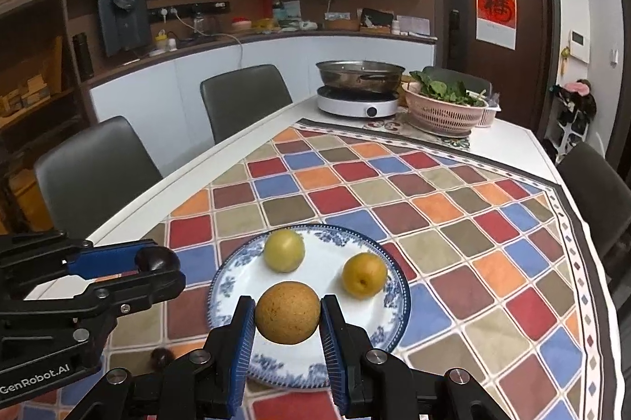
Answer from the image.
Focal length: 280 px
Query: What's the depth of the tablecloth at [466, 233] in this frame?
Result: 14 in
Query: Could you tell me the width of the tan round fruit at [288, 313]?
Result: 1 in
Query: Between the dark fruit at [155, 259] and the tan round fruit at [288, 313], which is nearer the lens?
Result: the tan round fruit
